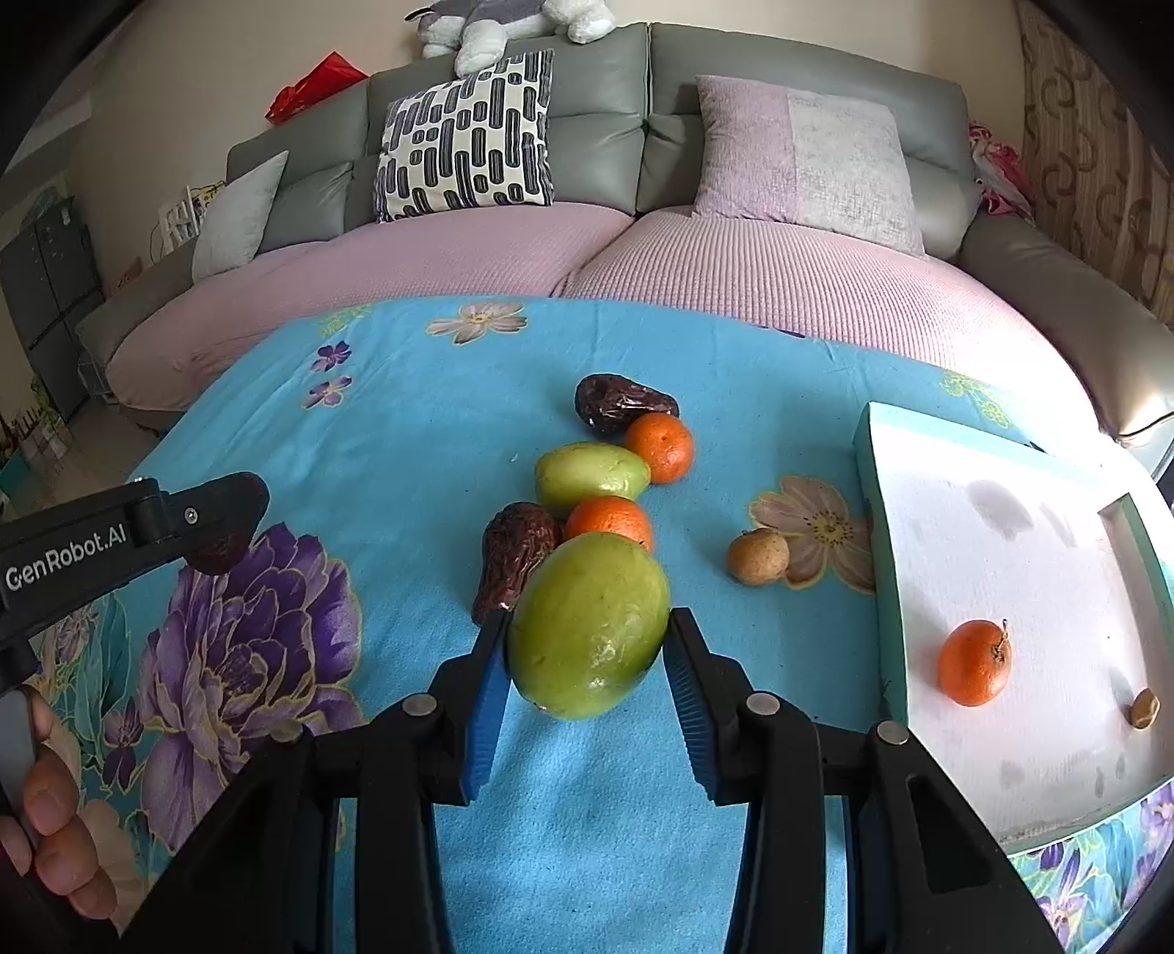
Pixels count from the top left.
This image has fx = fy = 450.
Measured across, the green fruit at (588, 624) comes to 3.6 cm.
